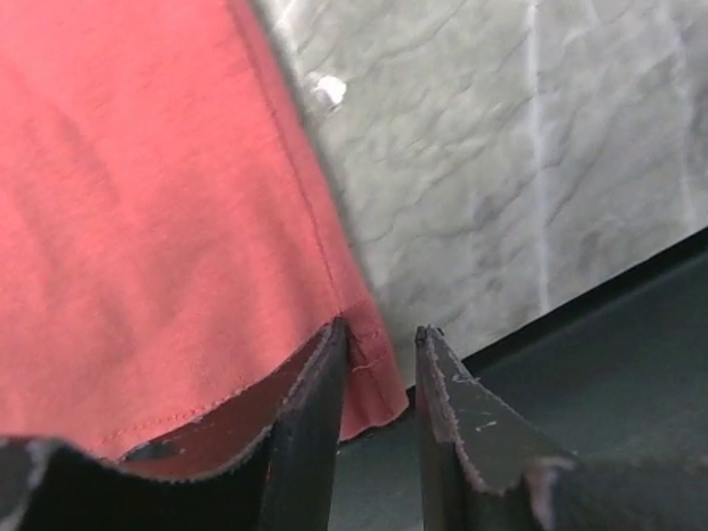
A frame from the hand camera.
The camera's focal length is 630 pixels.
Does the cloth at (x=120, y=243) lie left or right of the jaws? left
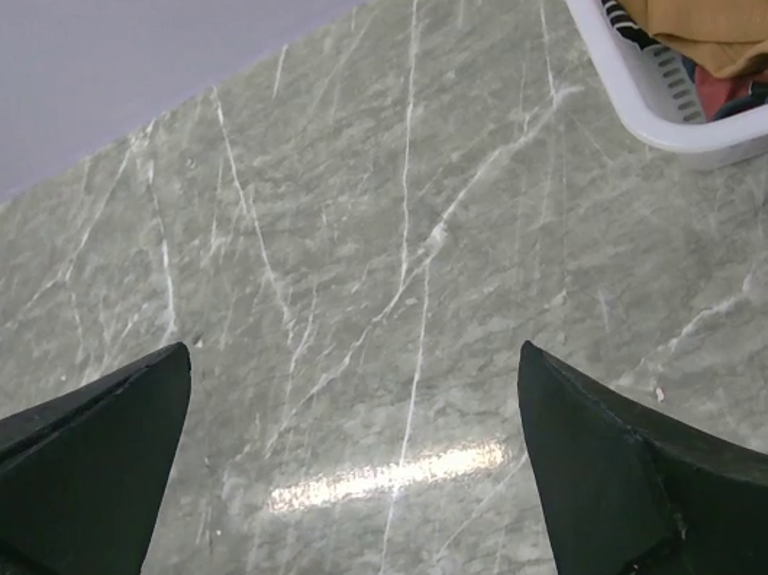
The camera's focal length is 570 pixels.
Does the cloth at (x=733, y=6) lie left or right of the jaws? right
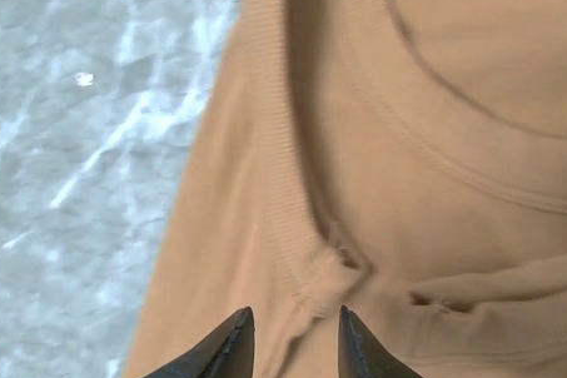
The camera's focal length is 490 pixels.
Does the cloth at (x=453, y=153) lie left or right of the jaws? right
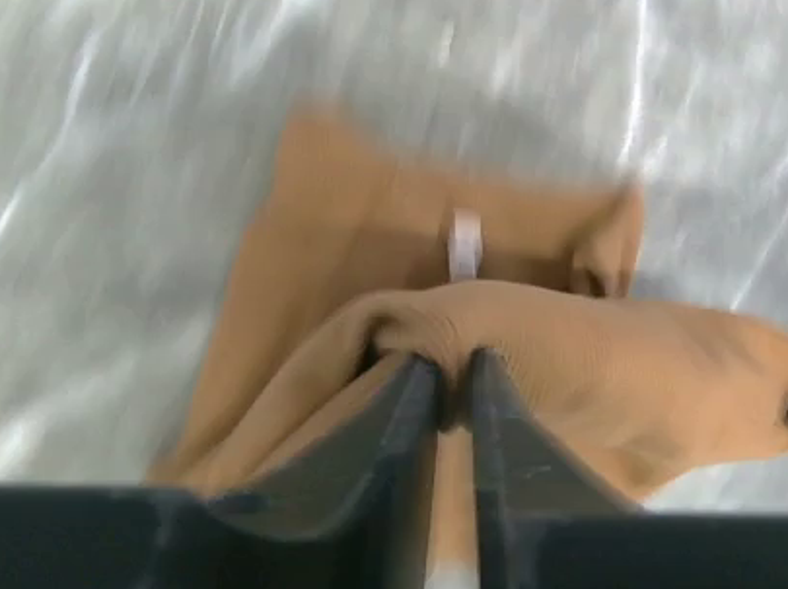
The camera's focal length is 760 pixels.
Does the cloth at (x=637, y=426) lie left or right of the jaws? right
